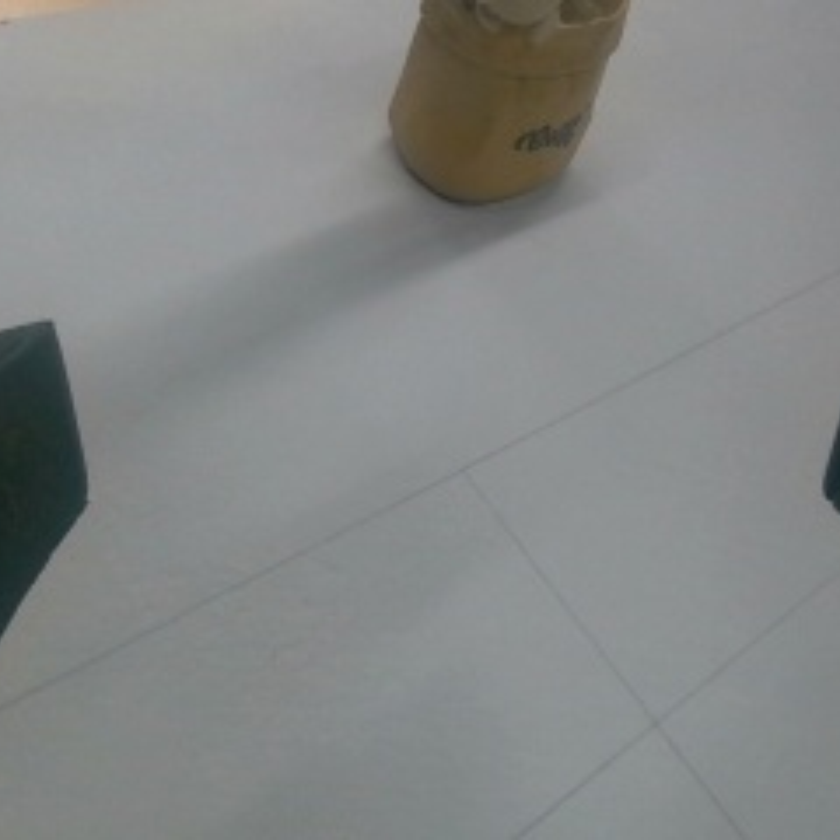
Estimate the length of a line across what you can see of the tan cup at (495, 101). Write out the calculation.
Actual size ≈ 8.0 cm
Edges: (393, 101), (593, 101)
Size in the image = 593 - 393 = 200 px
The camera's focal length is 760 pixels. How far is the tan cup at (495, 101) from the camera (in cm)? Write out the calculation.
Depth = focal length * actual size / size in the image = 760 * 8.0 / 200 = 30.4 cm
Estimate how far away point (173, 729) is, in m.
0.190
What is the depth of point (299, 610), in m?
0.212
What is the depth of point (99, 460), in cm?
22.9
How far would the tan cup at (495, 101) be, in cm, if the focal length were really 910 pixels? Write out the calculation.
Depth = focal length * actual size / size in the image = 910 * 8.0 / 200 = 36.4 cm
